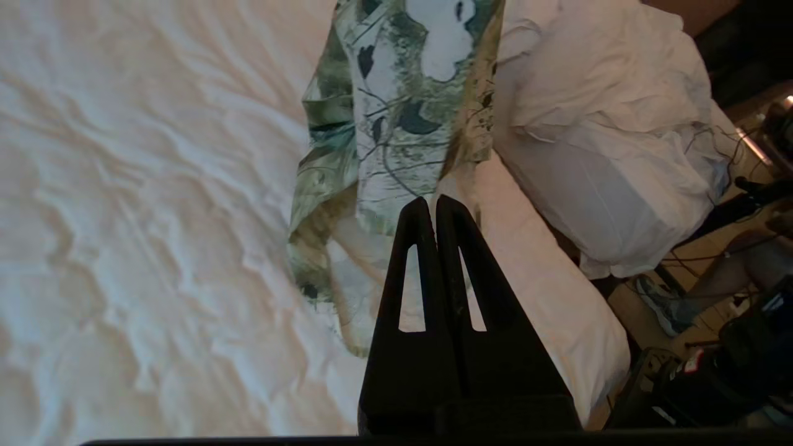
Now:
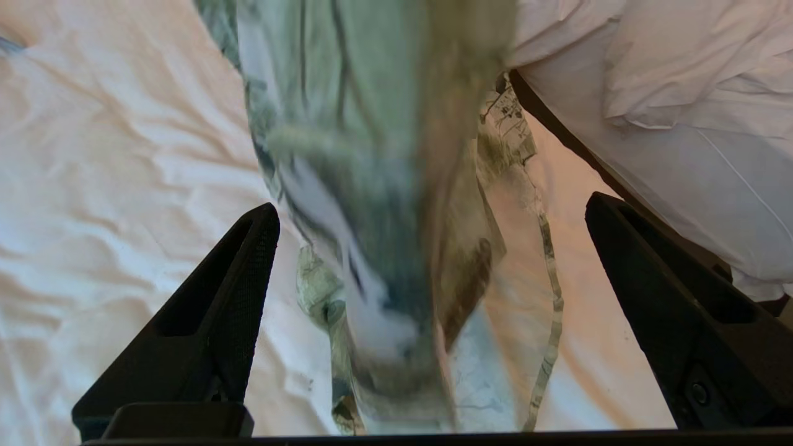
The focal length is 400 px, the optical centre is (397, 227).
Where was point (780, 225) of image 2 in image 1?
[611, 221]
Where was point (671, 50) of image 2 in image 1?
[560, 85]
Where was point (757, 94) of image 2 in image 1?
[608, 127]
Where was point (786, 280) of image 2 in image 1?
[612, 262]
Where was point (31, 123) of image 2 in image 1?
[101, 38]
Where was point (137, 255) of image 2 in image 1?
[192, 148]
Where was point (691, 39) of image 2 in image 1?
[573, 79]
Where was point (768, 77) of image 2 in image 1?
[615, 117]
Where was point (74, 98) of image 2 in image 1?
[130, 25]
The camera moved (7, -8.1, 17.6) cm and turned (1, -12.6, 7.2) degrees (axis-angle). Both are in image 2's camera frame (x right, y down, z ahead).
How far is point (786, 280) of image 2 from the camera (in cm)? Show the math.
In image 1: (612, 262)
Lens distortion: small
Corrected for the turn = (612, 262) rotated by (-1, 12.6, -7.2) degrees = (747, 237)
Shift in y = 237 - 280 = -43 px
Pixels from centre = 237 - 227 = 10 px
Depth = (focal length * move down - pixels from centre * move ahead) / shift = (400 * (-8.1) - 10 * 17.6) / (-43) = (-3240 - 176) / (-43) = -3416 / (-43) = 79.4 cm
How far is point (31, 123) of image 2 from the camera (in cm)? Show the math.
In image 1: (101, 38)
Lens distortion: small
Corrected for the turn = (101, 38) rotated by (-1, 12.6, -7.2) degrees = (204, 98)
Shift in x = 204 - 31 = 173 px
Pixels from centre = 204 - 397 = -193 px
Depth = (focal length * move right - pixels from centre * move ahead) / shift = (400 * 7 - (-193) * 17.6) / 173 = (2800 - (-3396.8)) / 173 = 6196.8 / 173 = 35.8 cm
